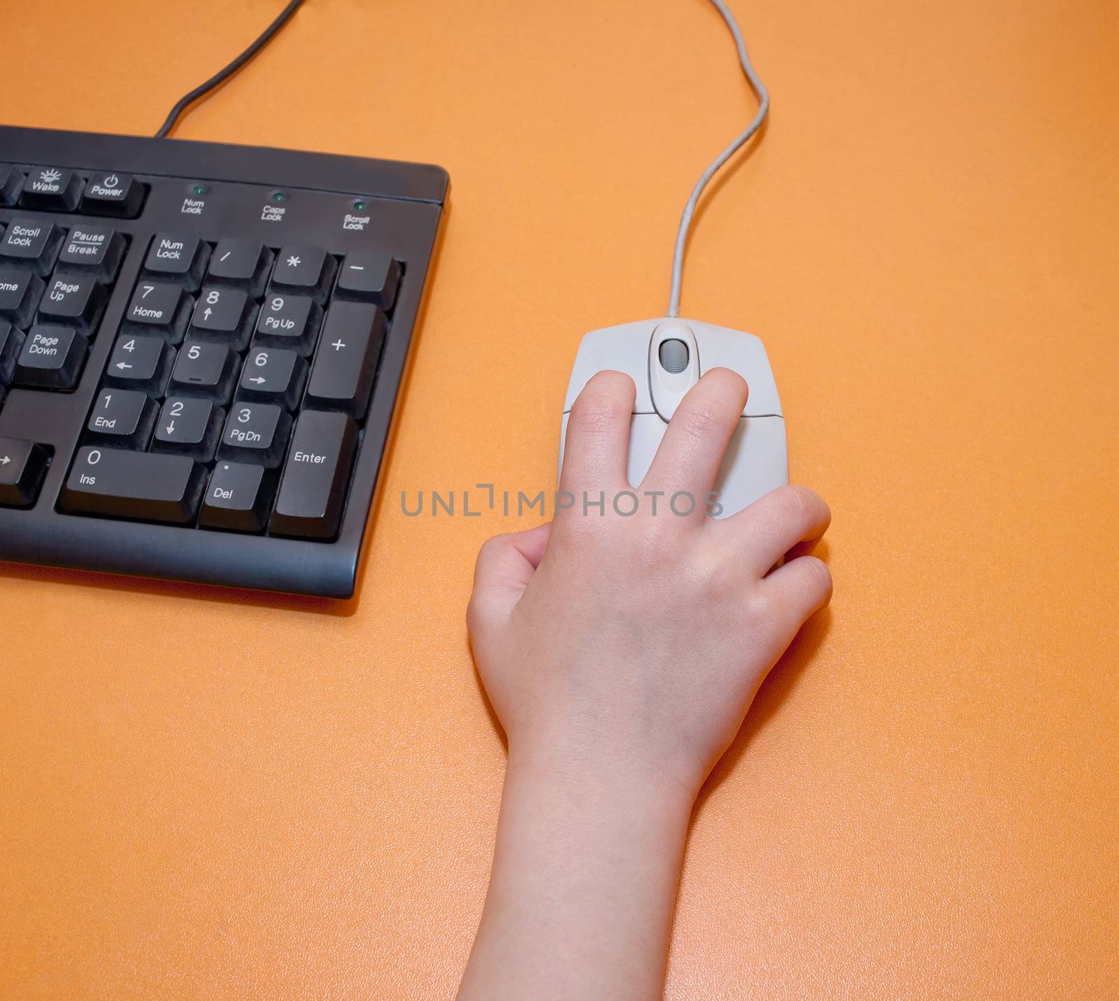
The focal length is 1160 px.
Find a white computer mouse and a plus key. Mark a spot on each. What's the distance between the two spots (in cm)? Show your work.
White computer mouse: pixel (667, 384), depth ~ 34.1 cm
Plus key: pixel (347, 359), depth ~ 34.4 cm
Gap in the image plane ~ 9.5 cm
Depth gap = 34.4 - 34.1 = 0.3 cm
Distance = sqrt(gap in the image plane**2 + depth gap**2) = sqrt(9.5**2 + 0.3**2) = 9.5 cm
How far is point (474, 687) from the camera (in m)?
0.33
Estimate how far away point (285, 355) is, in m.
0.34
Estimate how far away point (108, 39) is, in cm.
45.1
